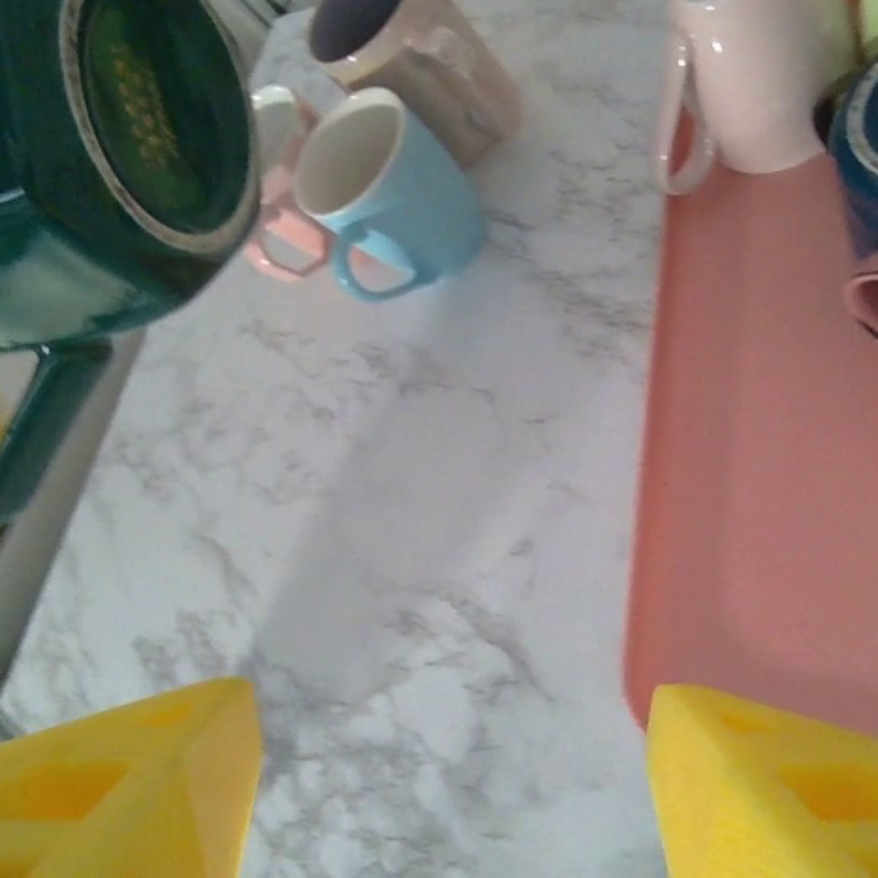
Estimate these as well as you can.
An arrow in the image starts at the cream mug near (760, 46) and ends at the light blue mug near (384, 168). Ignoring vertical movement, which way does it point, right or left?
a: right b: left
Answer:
b
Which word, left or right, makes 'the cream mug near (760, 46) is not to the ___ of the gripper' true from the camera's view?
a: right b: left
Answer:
b
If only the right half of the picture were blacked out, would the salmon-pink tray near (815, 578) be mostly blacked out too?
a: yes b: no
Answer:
a
